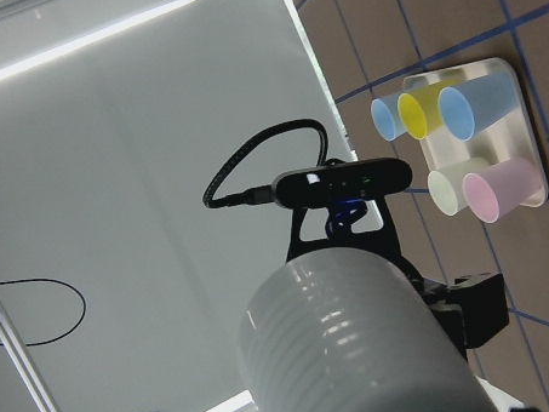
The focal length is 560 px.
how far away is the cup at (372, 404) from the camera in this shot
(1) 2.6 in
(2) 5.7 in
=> (2) 5.7 in
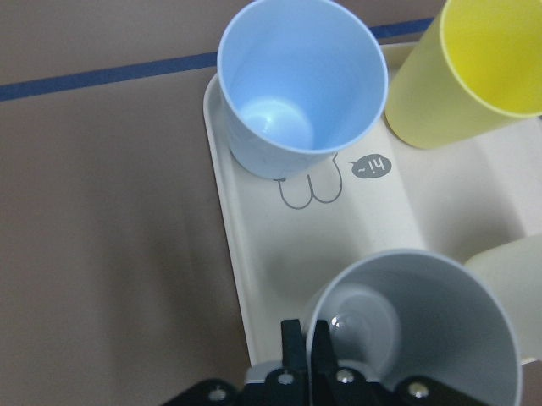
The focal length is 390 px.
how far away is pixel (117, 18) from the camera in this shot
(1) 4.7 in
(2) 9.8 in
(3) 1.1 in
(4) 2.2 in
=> (2) 9.8 in
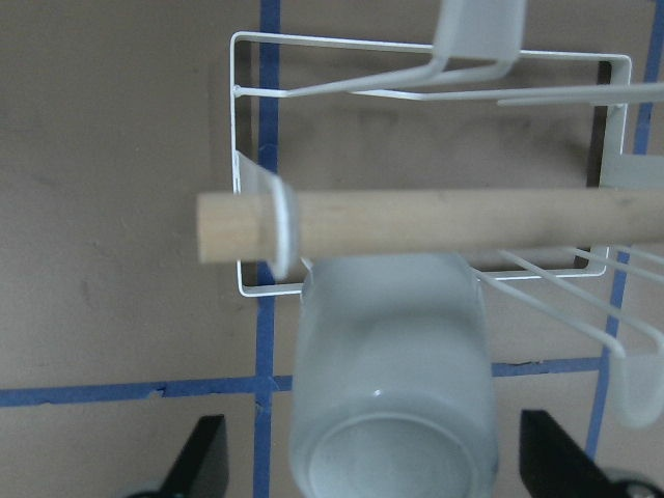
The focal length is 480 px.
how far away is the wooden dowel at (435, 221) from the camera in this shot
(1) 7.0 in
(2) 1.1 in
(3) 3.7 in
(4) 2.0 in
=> (3) 3.7 in
